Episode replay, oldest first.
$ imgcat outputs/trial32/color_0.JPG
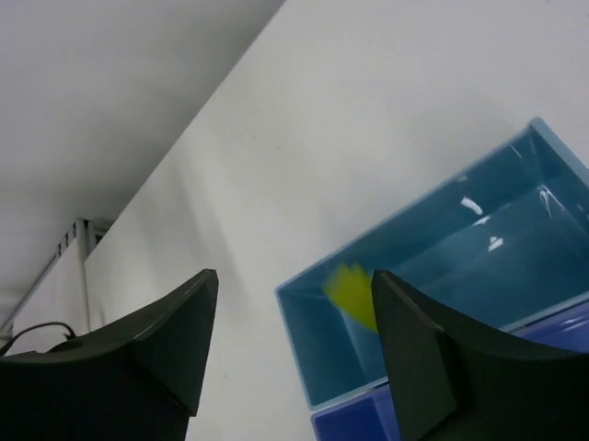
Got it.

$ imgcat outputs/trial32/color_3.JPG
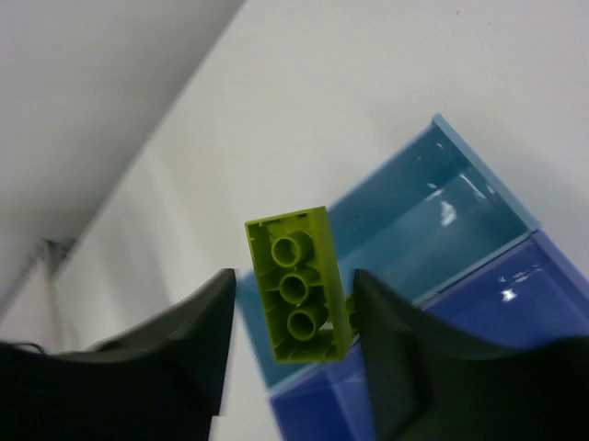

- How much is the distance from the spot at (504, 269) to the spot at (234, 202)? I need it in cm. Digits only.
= 26.2
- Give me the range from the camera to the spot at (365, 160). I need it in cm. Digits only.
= 29.1
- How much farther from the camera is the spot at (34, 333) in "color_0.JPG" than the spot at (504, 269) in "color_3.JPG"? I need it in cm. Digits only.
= 45.3
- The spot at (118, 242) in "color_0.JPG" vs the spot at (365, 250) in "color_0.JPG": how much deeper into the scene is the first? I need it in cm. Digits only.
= 32.4
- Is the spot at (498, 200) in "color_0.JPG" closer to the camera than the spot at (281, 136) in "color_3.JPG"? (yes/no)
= Yes
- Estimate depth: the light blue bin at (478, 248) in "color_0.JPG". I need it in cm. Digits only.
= 22.5
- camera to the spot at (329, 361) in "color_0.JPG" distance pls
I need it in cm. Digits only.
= 22.8
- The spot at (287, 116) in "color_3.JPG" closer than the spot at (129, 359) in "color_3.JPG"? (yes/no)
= No
